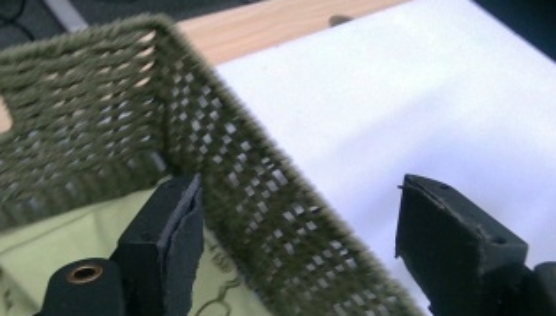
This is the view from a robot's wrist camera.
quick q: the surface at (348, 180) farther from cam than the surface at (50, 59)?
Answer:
yep
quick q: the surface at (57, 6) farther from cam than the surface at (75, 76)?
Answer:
yep
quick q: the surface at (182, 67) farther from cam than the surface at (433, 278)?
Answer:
yep
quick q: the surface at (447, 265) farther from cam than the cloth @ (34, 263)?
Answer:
nope
